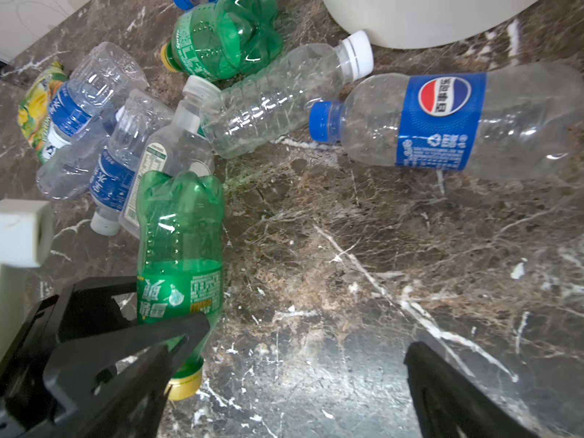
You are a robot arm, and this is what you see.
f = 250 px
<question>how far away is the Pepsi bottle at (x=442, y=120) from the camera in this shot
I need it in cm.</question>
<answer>14.5 centimeters</answer>
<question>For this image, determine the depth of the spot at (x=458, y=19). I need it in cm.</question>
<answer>17.4 centimeters</answer>
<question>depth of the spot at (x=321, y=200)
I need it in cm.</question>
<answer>22.9 centimeters</answer>
